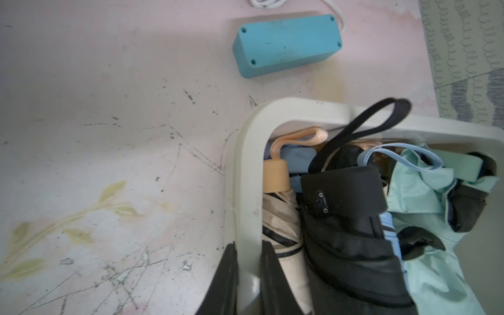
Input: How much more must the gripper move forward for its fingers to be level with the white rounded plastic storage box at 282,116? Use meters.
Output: 0.038 m
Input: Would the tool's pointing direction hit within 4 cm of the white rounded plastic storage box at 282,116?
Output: no
